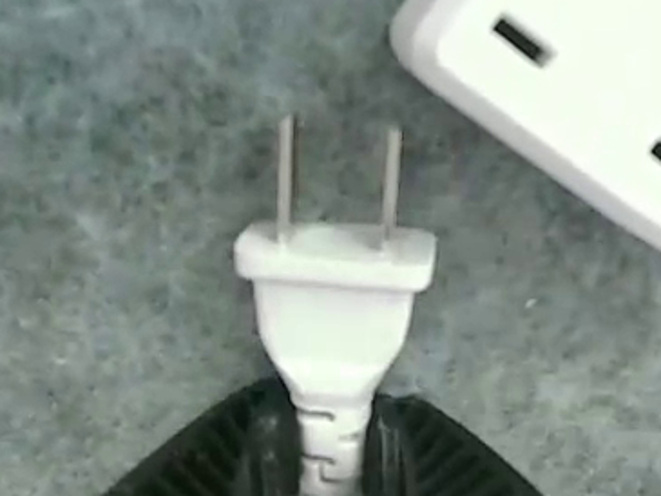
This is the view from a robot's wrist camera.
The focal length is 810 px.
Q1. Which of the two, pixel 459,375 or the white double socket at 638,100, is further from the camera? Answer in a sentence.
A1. Between pixel 459,375 and the white double socket at 638,100, the more distant from the lens is pixel 459,375.

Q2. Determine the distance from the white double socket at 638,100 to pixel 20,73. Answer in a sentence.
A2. Measured point to point, the white double socket at 638,100 and pixel 20,73 are 7.0 centimetres apart.

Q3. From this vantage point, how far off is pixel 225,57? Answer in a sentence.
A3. The distance between the lens and pixel 225,57 is 9.9 centimetres.

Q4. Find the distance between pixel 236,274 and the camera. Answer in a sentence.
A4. Looking through the camera, pixel 236,274 is about 10.9 centimetres away.

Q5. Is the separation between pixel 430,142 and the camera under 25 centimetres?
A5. yes

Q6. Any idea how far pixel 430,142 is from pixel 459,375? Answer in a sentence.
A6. As the crow flies, pixel 430,142 to pixel 459,375 is 3.5 centimetres.

